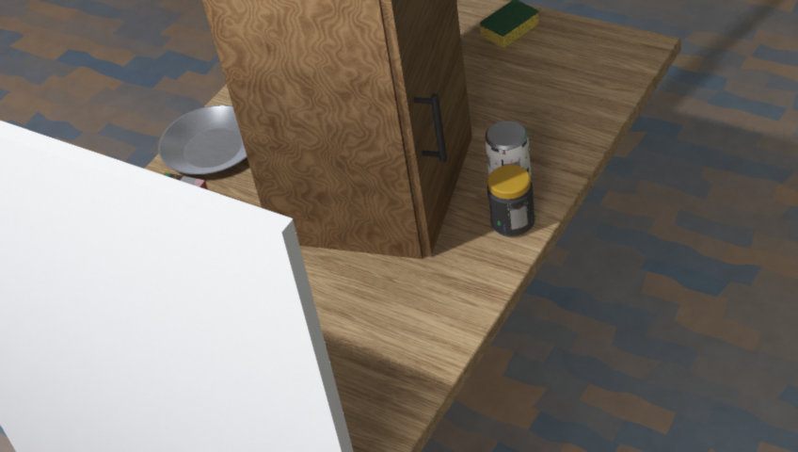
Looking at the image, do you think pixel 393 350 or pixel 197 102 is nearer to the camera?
pixel 393 350

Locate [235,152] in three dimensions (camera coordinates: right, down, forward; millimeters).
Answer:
(-279, -126, 2190)

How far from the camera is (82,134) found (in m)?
3.65

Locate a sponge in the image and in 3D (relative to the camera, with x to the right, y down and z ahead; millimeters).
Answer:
(509,23), at (199, -365, 2303)

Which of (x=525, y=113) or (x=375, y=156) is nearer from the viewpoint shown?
(x=375, y=156)

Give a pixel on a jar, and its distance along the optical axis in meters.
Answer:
(511, 201), 1.913 meters

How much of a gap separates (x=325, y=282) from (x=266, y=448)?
0.40 metres

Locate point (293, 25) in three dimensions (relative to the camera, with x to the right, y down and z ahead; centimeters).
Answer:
(-14.0, -26.4, 169.4)

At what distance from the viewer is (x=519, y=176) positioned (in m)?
1.92

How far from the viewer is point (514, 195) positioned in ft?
6.25

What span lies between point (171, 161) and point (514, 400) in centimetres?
101.8

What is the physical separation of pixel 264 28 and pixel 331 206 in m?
0.33

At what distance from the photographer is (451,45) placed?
1944mm

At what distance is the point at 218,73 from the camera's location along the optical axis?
12.371 ft

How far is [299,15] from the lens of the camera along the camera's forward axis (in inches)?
66.05

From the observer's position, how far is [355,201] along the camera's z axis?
6.255 ft

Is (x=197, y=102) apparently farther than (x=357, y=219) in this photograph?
Yes

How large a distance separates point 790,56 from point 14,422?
92.84 inches

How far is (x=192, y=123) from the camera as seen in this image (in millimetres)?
2243
